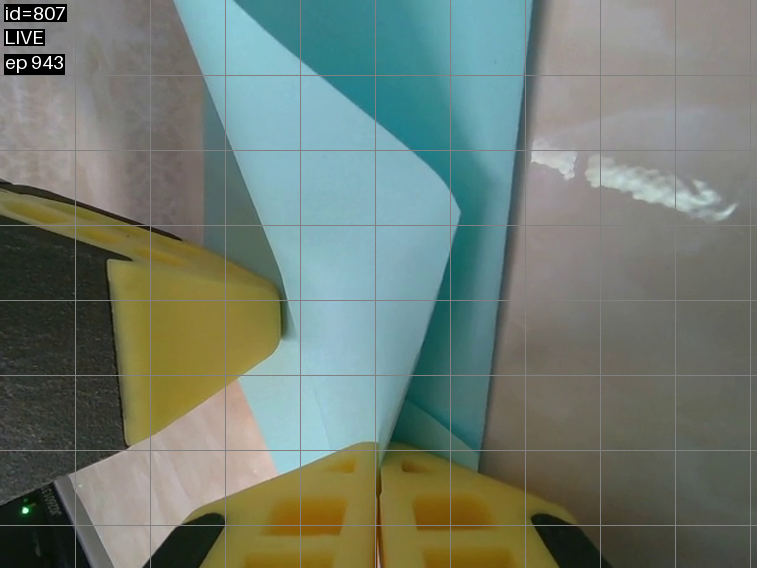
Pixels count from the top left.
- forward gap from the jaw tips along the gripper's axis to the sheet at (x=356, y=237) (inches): 0.6
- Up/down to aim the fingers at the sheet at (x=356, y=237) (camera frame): up
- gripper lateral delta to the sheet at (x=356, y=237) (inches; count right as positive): -0.2
